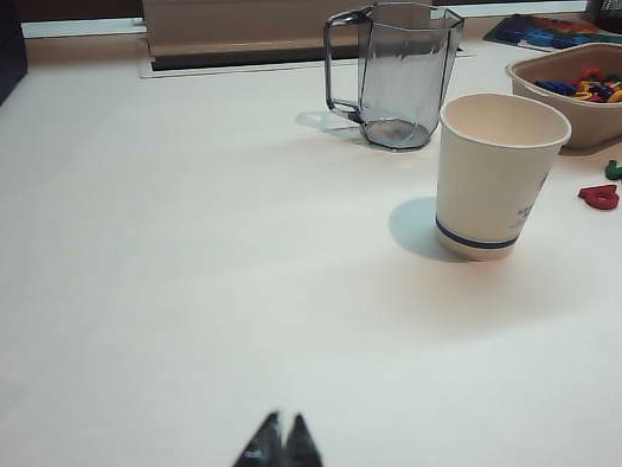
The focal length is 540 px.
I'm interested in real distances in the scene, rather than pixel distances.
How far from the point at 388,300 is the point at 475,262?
0.068m

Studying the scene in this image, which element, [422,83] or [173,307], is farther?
[422,83]

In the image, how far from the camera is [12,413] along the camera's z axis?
0.806ft

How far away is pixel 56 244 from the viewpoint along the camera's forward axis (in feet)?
1.116

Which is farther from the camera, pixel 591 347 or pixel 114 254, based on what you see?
pixel 114 254

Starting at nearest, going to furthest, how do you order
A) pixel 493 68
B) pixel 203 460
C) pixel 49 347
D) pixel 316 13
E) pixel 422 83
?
1. pixel 203 460
2. pixel 49 347
3. pixel 422 83
4. pixel 493 68
5. pixel 316 13

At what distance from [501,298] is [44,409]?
24.0 centimetres

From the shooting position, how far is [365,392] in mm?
255

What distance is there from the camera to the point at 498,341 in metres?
0.281

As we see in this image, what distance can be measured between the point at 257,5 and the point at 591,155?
16.51 inches

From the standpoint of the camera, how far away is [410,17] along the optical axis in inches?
17.16

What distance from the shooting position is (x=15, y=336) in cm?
28.2

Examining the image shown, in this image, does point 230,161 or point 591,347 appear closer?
point 591,347

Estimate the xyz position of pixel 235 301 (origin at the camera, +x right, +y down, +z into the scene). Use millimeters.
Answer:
(-42, 38, 302)

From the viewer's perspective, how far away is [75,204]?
1.232 ft

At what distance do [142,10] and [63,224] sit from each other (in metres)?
0.367

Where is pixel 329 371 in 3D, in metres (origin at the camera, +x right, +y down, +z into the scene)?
(0.009, 0.068, 0.265)

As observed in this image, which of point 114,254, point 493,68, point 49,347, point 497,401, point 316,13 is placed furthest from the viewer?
point 316,13

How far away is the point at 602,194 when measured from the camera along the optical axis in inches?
15.53

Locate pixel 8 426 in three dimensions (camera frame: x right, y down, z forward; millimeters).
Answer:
(-130, 83, 241)

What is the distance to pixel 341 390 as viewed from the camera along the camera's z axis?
0.840 feet

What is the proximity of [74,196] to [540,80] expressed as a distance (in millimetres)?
426

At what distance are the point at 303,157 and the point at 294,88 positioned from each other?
0.145 metres
